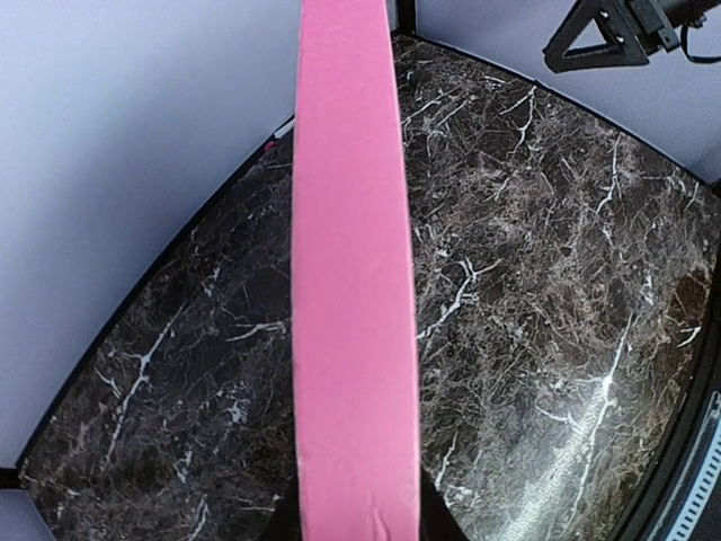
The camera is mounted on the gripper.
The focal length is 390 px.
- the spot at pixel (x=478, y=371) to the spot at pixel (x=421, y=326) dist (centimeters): 9
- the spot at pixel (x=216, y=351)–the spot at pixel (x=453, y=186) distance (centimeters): 39
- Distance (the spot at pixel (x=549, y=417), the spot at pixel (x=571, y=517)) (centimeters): 13
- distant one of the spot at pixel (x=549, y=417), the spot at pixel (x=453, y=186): spot at pixel (x=453, y=186)
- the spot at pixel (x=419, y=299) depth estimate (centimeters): 46
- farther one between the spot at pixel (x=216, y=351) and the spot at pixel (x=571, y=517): spot at pixel (x=216, y=351)
